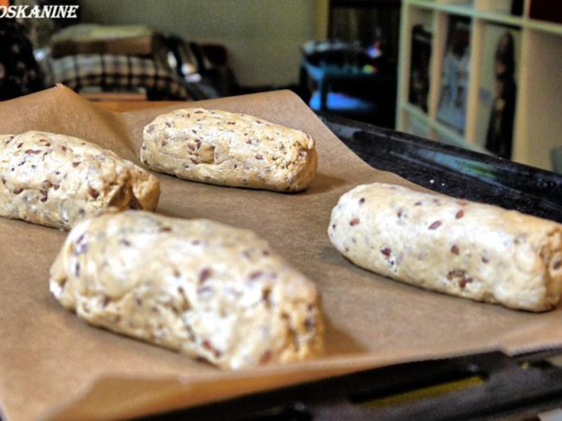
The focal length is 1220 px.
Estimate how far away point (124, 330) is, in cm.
154.2
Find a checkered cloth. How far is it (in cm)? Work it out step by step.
Location: (117, 75)
Endpoints: (50, 65), (184, 86)
Size in the image = sqrt((184 - 50)^2 + (86 - 65)^2) = 136 px
True size: about 33.0 cm
Distance from the camera = focal length * true size / size in the image = 1220 * 33.0 / 136 = 296.0 cm
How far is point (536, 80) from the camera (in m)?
2.78
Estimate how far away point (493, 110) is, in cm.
297.8
